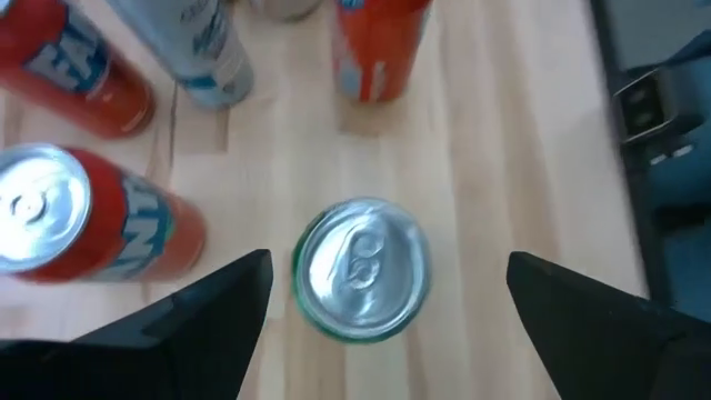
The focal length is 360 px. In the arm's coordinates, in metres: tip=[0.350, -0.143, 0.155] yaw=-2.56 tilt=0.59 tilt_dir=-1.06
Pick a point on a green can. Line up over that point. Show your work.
Green can: at (361, 268)
Spot straight below the gripper: (379, 273)
Gap right in the picture ~ -0.007 m
Gap up in the picture ~ 0.002 m
Picture right, in the arm's axes = (cos(yaw), sin(yaw)) = (cos(-2.56), sin(-2.56)) = (-0.836, -0.549)
Picture up, in the arm's axes = (-sin(yaw), cos(yaw)) = (0.549, -0.836)
Move = gap right * picture right + gap up * picture up = -0.007 * (-0.836, -0.549) + 0.002 * (0.549, -0.836) = (0.007, 0.002) m
Target = tip + move = (0.350, -0.143) + (0.007, 0.002) = (0.357, -0.141) m
Distance to move = sqrt(0.007**2 + 0.002**2) = 0.007 m
Already lined up (within 0.02 m)? 0.007 < 0.02, so yes
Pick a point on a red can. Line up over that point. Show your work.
Red can: at (68, 232)
Spot straight below the gripper: (379, 273)
Gap right in the picture ~ -0.130 m
Gap up in the picture ~ 0.017 m
Picture right, in the arm's axes = (cos(yaw), sin(yaw)) = (cos(-2.56), sin(-2.56)) = (-0.836, -0.549)
Picture up, in the arm's axes = (-sin(yaw), cos(yaw)) = (0.549, -0.836)
Move = gap right * picture right + gap up * picture up = -0.130 * (-0.836, -0.549) + 0.017 * (0.549, -0.836) = (0.118, 0.057) m
Target = tip + move = (0.350, -0.143) + (0.118, 0.057) = (0.468, -0.086) m
Distance to move = sqrt(0.118**2 + 0.057**2) = 0.131 m
Already lined up (within 0.02 m)? 0.131 >= 0.02, so no
